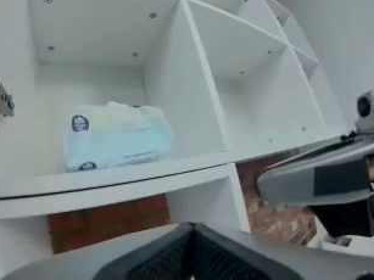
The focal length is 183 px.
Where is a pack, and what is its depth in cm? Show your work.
Position in the image: (115, 136)
Endpoints: (64, 138), (171, 130)
Apparent size = √((171 − 64)² + (138 − 130)²) = 107 px
Physical size ≈ 12.3 cm
Depth = focal length × physical size ÷ apparent size = 183 × 12.3 ÷ 107 = 21.0 cm
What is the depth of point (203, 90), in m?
0.274
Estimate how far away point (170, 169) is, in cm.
19.7
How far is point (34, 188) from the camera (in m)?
0.127
